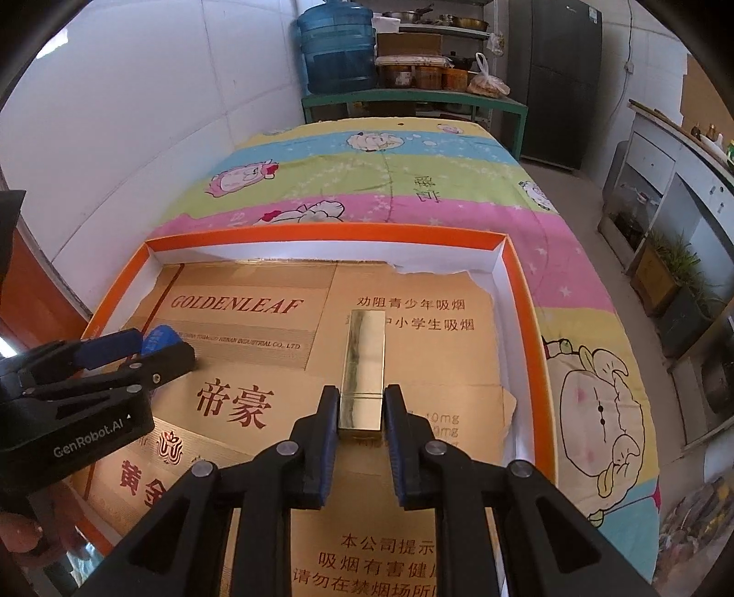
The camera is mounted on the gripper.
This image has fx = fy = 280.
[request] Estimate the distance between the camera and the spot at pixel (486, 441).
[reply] 0.115 m.
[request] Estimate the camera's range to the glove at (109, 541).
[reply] No glove visible.
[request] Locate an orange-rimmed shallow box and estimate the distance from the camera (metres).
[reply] (321, 230), 0.177 m
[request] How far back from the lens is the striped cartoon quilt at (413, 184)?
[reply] 0.267 m.
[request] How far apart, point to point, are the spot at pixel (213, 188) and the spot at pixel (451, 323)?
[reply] 0.360 m.
